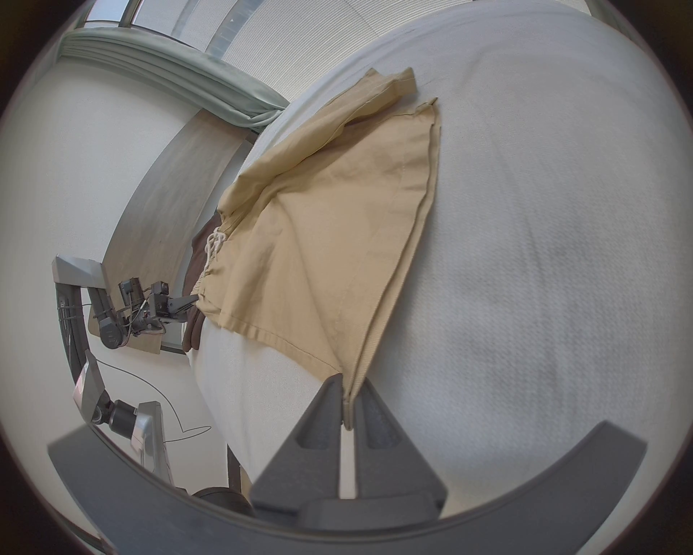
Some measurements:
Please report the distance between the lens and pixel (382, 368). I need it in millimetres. 92
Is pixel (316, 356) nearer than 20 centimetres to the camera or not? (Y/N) Y
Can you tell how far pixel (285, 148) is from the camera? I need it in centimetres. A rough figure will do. 19
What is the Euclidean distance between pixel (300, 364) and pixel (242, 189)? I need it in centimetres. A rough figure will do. 27
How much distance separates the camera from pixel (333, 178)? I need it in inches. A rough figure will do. 6
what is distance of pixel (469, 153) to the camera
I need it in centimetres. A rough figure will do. 9
